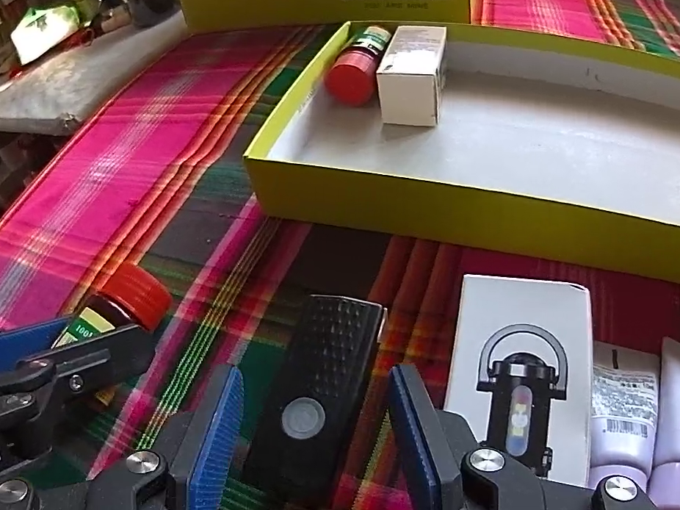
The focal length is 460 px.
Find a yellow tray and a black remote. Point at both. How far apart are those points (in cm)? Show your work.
Yellow tray: at (507, 200), depth ≈ 14.9 cm
Black remote: at (316, 392), depth ≈ 12.9 cm
Offset in the image plane ≈ 9.0 cm
Depth offset = 14.9 - 12.9 = 2.0 cm
Straight-line distance = √(offset in the image plane² + depth offset²) = √(9.0² + 2.0²) = 9.2 cm
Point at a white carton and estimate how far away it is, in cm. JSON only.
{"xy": [410, 75], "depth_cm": 20.8}
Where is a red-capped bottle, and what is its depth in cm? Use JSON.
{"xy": [357, 64], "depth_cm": 23.1}
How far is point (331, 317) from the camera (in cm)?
14.4
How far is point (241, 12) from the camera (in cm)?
37.1
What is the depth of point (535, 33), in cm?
22.5
